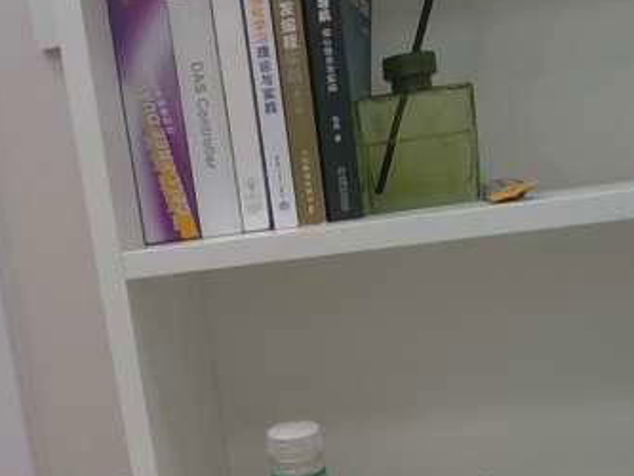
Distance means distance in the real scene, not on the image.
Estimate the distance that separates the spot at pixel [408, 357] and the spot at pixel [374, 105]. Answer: 25.9 cm.
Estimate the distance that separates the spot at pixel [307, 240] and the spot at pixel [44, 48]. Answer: 40.4 cm.
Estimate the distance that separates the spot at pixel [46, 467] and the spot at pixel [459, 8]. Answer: 61.6 cm.
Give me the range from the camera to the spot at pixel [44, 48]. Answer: 73.4 cm.
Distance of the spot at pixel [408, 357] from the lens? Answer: 72.8 cm.
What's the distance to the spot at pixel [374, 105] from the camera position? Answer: 59.3 cm.
